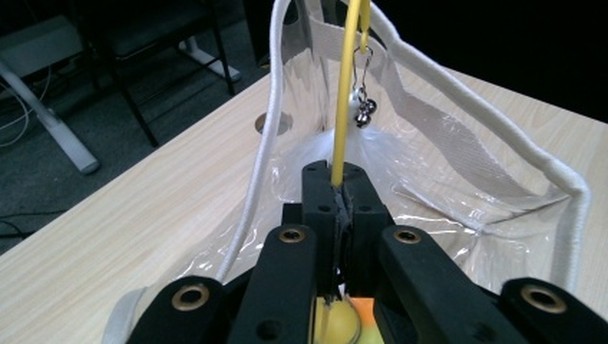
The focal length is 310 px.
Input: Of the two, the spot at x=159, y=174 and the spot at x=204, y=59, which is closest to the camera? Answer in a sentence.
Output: In the comparison between the spot at x=159, y=174 and the spot at x=204, y=59, the closer to the camera is the spot at x=159, y=174.
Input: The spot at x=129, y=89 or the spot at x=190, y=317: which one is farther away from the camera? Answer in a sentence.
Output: Between the spot at x=129, y=89 and the spot at x=190, y=317, the one lying at greater depth is the spot at x=129, y=89.
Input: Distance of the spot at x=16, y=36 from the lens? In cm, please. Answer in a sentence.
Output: From the lens, the spot at x=16, y=36 is about 119.5 cm away.
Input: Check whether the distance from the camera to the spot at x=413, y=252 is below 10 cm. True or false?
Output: true
